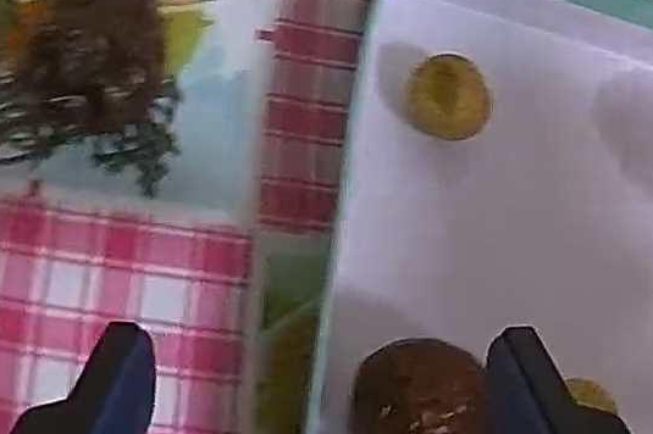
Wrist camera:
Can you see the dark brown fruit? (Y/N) Y
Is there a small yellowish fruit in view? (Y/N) Y
